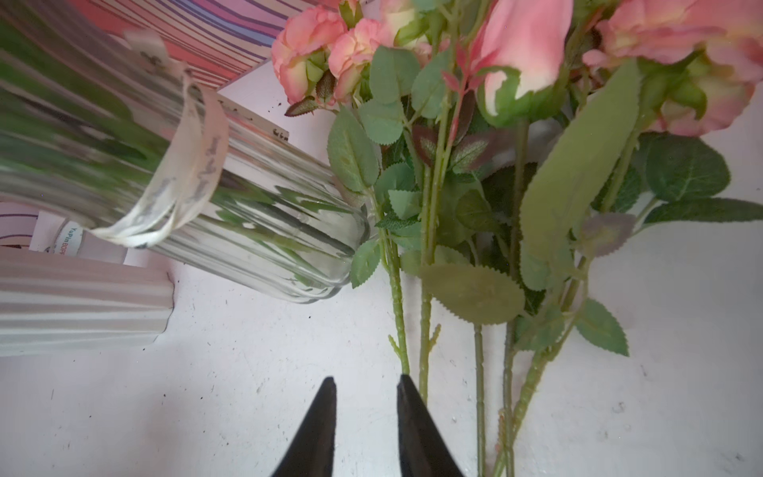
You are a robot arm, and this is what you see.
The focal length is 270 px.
Q1. fingers -> the vase @ (91, 110): lateral, vertical, depth? No need to be exact. Tell me briefly.
A1. Head 8 cm left, 8 cm up and 2 cm forward.

Q2. fingers -> the green leaf @ (481, 295): lateral, vertical, depth? No need to be exact. Tell me briefly.
A2. Head 6 cm right, 0 cm up and 5 cm forward.

